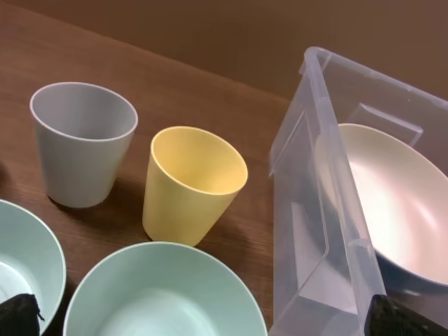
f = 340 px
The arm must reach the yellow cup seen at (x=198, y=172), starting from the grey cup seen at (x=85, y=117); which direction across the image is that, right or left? right
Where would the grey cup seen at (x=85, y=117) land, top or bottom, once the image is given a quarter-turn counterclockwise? bottom
